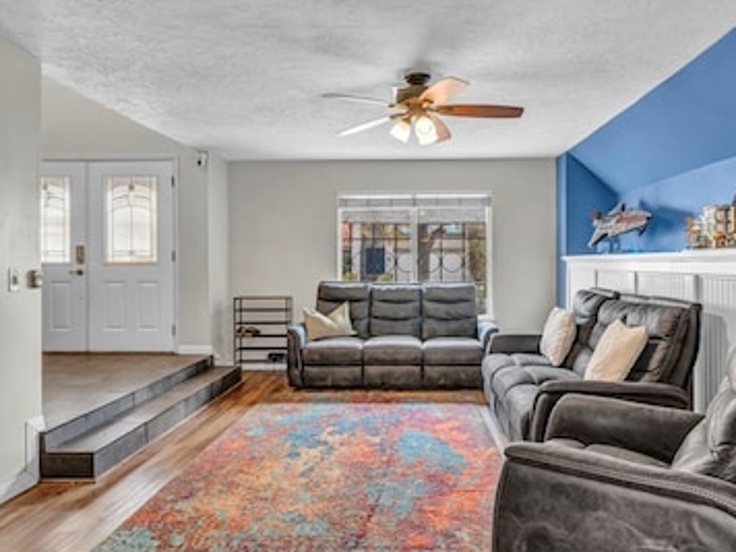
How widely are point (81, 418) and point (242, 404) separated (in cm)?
156

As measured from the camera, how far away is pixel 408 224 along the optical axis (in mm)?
7030

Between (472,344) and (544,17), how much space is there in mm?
3587

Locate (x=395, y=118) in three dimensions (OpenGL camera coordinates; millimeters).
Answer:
(184, 986, -3844)

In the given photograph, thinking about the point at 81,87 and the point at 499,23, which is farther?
the point at 81,87

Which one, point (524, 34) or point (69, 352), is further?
point (69, 352)

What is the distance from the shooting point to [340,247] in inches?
278

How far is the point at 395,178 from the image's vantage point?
6929 millimetres

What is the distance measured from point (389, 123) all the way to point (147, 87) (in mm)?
1775

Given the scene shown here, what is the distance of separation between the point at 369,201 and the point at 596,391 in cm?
443

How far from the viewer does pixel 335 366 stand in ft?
19.1

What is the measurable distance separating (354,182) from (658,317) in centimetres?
424

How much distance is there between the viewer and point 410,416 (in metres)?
4.74

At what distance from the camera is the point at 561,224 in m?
6.65

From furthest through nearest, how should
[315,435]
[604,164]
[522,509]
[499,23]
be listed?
[604,164] → [315,435] → [499,23] → [522,509]

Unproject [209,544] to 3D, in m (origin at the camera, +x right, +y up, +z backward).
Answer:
(-0.66, -1.14, -2.70)

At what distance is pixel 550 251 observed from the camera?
6839mm

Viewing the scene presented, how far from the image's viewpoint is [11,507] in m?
3.25

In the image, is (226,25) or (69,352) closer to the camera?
(226,25)

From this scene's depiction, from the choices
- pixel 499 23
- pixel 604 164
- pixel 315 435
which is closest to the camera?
pixel 499 23

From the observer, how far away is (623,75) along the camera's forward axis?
3658mm

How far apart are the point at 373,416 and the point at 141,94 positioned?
283 cm

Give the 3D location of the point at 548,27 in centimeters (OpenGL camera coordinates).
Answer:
(88, 120, -291)
